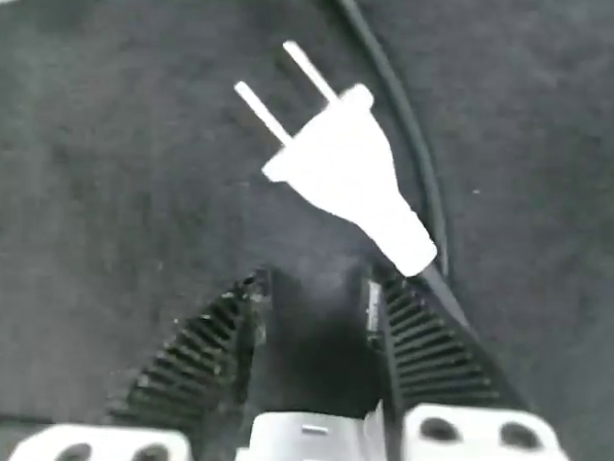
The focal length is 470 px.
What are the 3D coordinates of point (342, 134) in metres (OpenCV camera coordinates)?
(0.009, -0.023, 0.111)

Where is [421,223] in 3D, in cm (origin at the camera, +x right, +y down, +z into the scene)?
(3.0, -0.2, 12.3)

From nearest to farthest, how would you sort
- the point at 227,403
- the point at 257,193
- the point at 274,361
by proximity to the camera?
the point at 227,403, the point at 257,193, the point at 274,361

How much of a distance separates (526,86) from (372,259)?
0.056m

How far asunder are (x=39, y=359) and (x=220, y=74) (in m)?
0.108

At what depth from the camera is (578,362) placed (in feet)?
0.454

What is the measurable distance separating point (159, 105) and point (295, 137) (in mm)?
32

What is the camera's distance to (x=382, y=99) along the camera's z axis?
0.354ft

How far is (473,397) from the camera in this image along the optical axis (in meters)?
0.088

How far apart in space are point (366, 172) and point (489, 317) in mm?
56

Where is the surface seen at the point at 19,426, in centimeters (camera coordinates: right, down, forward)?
(-9.8, 6.7, 16.2)

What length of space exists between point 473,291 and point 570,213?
0.032 m

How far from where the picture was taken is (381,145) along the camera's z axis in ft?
0.371

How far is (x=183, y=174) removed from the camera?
4.61 inches

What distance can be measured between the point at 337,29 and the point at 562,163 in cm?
6.1

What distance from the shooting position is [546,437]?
0.247 feet

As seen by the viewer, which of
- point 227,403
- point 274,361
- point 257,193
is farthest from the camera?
point 274,361

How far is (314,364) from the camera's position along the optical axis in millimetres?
144

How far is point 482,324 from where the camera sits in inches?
5.29

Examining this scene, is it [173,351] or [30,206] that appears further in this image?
[30,206]

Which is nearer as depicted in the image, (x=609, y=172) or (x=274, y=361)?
(x=609, y=172)

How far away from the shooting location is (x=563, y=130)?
0.352 feet
